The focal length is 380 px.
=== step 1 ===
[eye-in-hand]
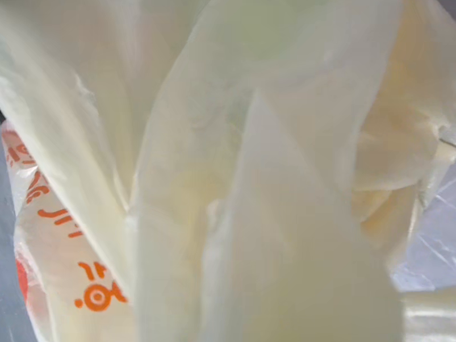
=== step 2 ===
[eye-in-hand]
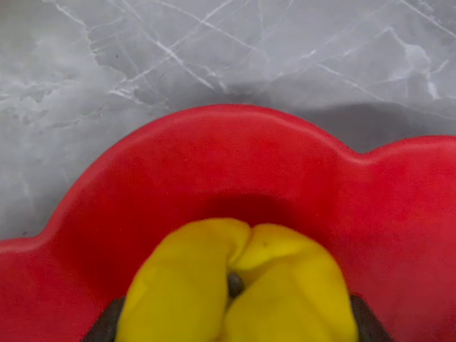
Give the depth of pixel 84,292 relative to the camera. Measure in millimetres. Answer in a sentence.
The camera sees pixel 84,292 at a depth of 122 millimeters.
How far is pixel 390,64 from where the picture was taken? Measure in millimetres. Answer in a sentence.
Judging by eye, pixel 390,64 is 165 millimeters from the camera.
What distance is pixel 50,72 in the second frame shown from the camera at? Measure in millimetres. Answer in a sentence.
The camera depth at pixel 50,72 in the second frame shown is 160 millimeters.
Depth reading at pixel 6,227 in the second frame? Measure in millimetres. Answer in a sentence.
Pixel 6,227 in the second frame has a depth from the camera of 146 millimeters.
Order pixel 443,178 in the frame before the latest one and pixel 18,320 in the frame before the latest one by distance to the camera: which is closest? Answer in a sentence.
Comparing pixel 443,178 in the frame before the latest one and pixel 18,320 in the frame before the latest one, the smaller distance from the camera belongs to pixel 443,178 in the frame before the latest one.
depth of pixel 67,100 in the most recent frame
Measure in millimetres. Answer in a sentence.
Pixel 67,100 in the most recent frame sits 158 millimeters from the camera.
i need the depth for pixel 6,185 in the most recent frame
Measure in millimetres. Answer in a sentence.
Looking through the camera, pixel 6,185 in the most recent frame is about 149 millimeters away.
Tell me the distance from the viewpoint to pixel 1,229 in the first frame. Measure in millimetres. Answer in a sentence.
The distance from the camera to pixel 1,229 in the first frame is 466 millimeters.
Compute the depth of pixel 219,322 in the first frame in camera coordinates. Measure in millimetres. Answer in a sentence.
Pixel 219,322 in the first frame appears at a camera distance of 95 millimeters.
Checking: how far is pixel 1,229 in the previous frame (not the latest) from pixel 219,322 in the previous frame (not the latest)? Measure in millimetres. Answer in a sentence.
Taking depth into account, pixel 1,229 in the previous frame (not the latest) and pixel 219,322 in the previous frame (not the latest) are 455 millimeters apart.
